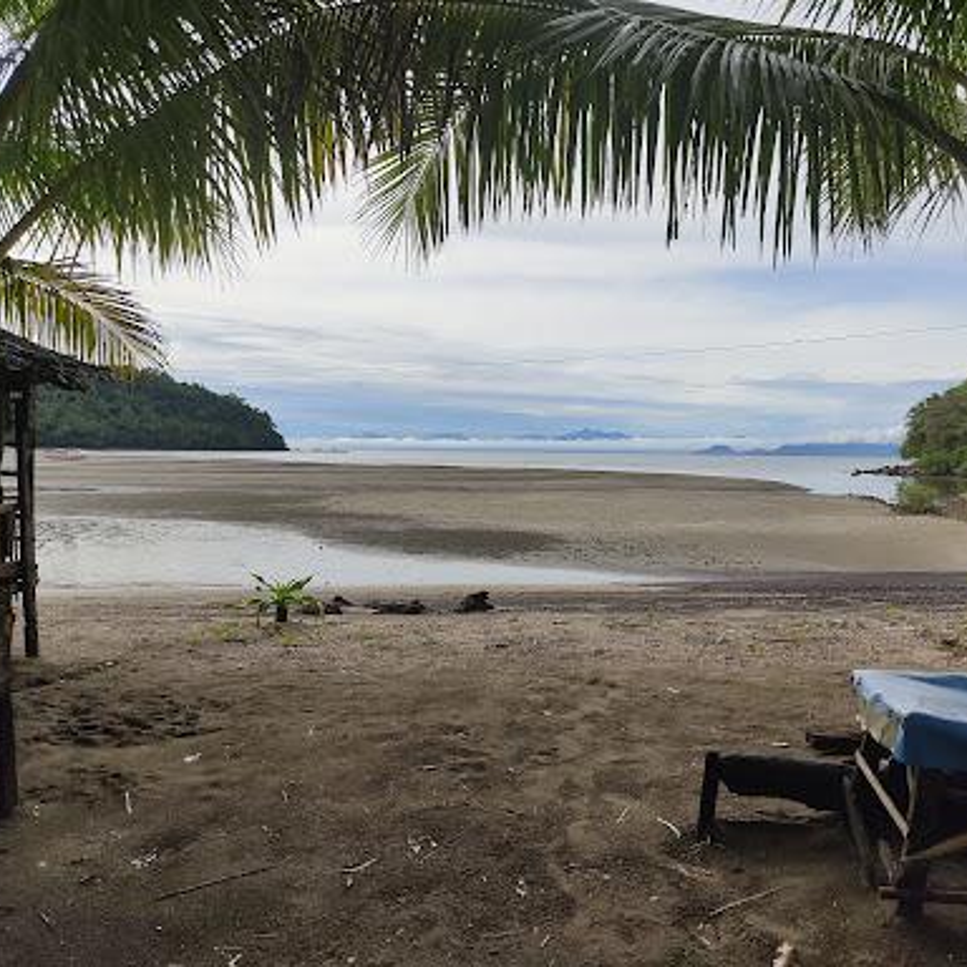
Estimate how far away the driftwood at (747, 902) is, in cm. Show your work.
Endpoints: (704, 915), (781, 888)
Real size ~ 30.8 cm
Size in the image = sqrt((781 - 704)**2 + (915 - 888)**2) = 82 px
Focal length ~ 980 px
Depth = focal length * real size / size in the image = 980 * 30.8 / 82 = 368.1 cm
